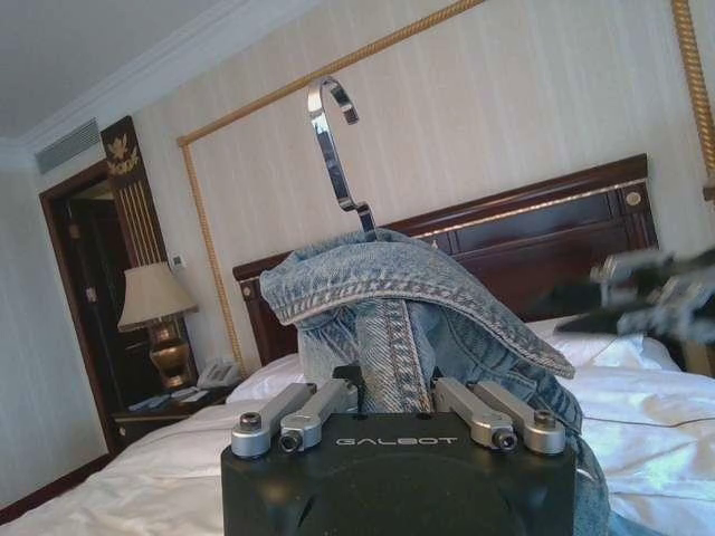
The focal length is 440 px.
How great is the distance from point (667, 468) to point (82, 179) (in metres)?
3.500

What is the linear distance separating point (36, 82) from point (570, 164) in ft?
9.507

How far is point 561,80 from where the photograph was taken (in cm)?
165.8

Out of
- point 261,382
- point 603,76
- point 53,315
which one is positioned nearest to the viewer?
point 603,76

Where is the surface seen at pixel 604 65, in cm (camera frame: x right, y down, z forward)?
(90.1, -76.2, 158.8)

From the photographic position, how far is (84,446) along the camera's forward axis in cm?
328.1

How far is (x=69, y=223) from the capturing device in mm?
3343

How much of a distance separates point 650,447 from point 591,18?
59.69 inches

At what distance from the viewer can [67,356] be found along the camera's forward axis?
10.804 feet

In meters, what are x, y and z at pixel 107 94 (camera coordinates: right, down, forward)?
(-1.573, -1.133, 2.750)

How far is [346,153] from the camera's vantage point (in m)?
2.087

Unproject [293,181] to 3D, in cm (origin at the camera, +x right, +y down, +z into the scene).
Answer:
(-32.8, -47.1, 223.9)

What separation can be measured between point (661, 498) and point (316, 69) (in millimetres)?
2048

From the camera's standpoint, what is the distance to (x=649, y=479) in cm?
71.6

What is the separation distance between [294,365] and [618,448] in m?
1.443

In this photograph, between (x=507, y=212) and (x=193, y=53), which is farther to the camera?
(x=193, y=53)

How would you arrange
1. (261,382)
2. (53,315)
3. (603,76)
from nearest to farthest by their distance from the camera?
(603,76) < (261,382) < (53,315)

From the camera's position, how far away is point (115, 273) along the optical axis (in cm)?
349.9

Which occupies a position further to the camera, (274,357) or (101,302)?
(101,302)

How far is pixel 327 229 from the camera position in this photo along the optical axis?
86.32 inches

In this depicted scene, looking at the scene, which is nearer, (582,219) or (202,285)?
(582,219)

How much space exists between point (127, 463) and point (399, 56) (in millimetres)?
1908

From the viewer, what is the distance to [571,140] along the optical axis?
1670 mm
